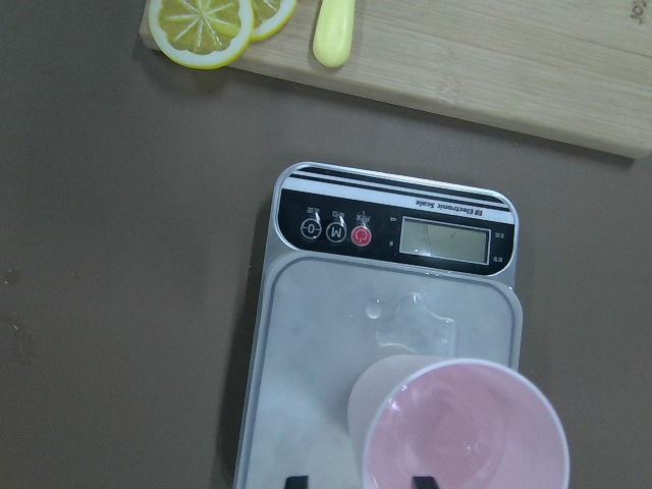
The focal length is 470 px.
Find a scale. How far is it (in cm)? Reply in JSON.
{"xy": [385, 264], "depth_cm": 25.6}
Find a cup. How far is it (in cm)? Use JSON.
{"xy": [465, 423], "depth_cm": 21.9}
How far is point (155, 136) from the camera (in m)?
0.28
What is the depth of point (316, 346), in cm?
24.7
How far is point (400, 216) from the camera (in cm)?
27.5
